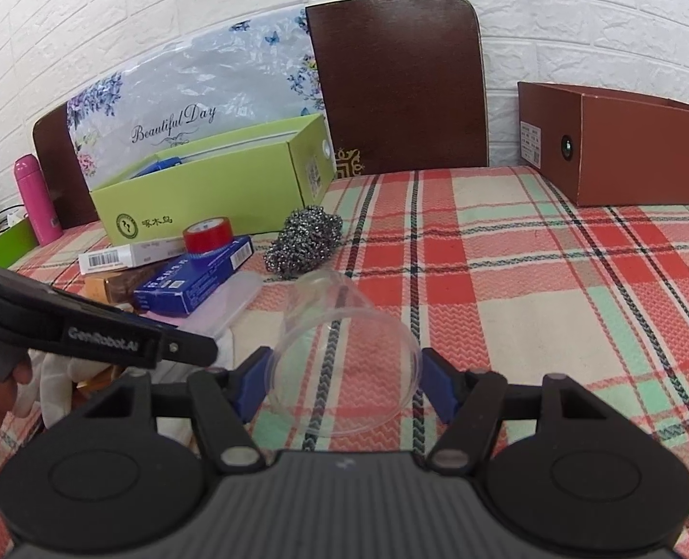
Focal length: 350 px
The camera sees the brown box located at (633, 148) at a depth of 24.1 centimeters.
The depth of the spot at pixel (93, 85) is 44.3 centimeters.
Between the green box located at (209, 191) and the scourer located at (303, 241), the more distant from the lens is the green box.
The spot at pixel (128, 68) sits 42.2 centimeters from the camera.
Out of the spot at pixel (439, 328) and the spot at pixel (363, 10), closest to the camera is the spot at pixel (439, 328).
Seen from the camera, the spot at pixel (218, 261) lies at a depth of 28.5 centimeters.
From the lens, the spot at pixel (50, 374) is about 16.7 centimeters away.
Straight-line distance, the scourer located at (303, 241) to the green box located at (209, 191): 13.4 centimeters.
